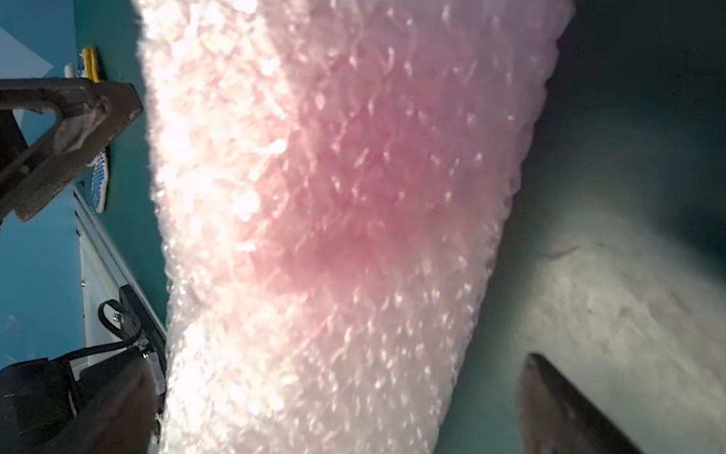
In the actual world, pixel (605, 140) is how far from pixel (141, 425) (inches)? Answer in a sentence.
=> distance from pixel (605, 140) to pixel (141, 425) is roughly 5.2 inches
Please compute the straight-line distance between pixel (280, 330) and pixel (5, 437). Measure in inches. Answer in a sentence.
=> The 3D distance between pixel (280, 330) and pixel (5, 437) comes to 13.8 inches.
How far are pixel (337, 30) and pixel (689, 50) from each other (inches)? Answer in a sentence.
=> In the real scene, pixel (337, 30) and pixel (689, 50) are separated by 3.6 inches, point to point.
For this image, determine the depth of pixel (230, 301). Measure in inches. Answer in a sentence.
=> Seen from the camera, pixel (230, 301) lies at a depth of 4.5 inches.
